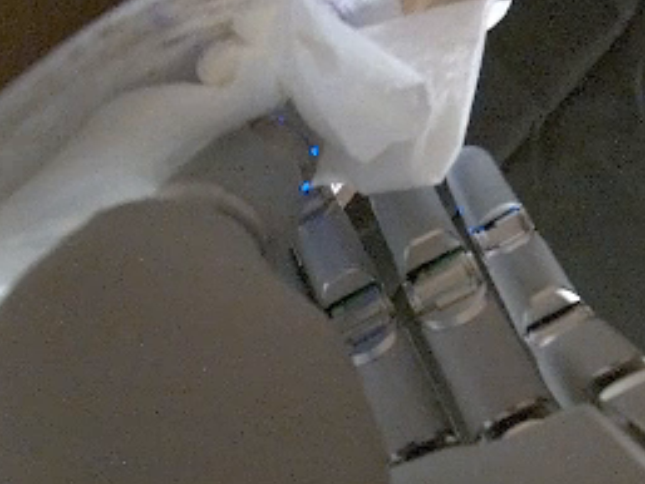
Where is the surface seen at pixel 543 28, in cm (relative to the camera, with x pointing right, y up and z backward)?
(15.1, 13.0, -39.1)

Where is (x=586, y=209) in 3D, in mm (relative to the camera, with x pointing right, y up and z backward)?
(207, 22, -433)

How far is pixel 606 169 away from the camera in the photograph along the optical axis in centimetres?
40.9

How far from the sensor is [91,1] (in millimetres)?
98

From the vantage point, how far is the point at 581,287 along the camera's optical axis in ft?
1.545

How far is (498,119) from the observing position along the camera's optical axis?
0.440 m

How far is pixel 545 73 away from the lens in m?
0.403

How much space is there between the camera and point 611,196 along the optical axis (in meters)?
0.417

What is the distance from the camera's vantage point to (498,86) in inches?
16.85

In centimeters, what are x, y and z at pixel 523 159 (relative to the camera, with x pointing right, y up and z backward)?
(16.0, 5.8, -44.4)

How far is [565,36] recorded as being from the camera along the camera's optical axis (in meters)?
0.383

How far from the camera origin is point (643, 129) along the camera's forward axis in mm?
381
